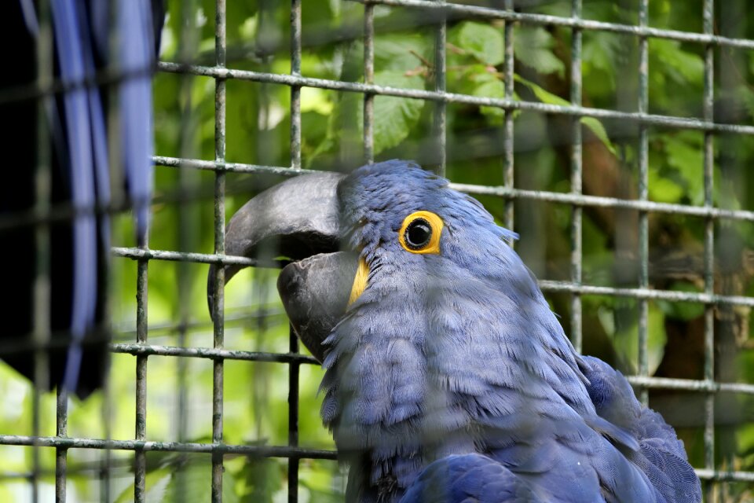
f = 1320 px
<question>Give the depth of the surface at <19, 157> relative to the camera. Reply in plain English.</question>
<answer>Around 62.9 cm.</answer>
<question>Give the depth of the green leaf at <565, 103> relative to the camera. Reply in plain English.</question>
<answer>Around 66.0 cm.</answer>
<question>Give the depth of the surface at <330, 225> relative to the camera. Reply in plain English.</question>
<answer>Around 58.2 cm.</answer>
